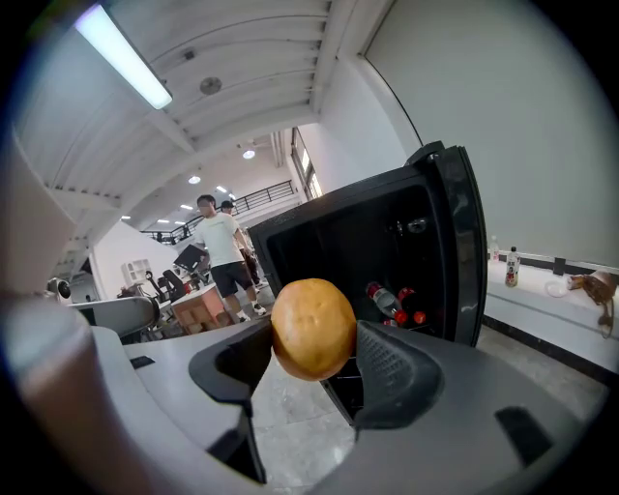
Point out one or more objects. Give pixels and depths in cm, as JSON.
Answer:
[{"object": "round orange fruit", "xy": [312, 328], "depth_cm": 8.4}]

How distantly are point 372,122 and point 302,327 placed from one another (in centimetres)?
172.6

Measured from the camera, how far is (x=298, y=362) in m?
0.079

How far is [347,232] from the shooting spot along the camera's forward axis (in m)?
0.547

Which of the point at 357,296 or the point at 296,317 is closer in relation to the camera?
the point at 296,317

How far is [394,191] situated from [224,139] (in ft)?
8.501

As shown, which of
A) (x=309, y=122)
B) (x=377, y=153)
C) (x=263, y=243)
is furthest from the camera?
(x=309, y=122)

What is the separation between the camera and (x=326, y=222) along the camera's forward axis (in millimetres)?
559

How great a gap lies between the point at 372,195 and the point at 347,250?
356mm

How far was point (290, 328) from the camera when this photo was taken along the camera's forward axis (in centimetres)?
8.4

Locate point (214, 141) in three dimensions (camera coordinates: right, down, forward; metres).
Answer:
(-1.480, -1.615, 1.669)

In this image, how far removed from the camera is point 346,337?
8.7 centimetres

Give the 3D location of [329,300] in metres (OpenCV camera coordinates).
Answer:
(0.012, 0.035, 0.096)

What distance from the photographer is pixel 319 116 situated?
76.71 inches

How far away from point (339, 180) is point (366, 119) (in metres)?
1.183

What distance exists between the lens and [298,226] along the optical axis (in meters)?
0.286

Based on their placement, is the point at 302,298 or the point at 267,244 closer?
the point at 302,298

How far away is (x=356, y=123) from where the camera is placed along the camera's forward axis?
1.307m
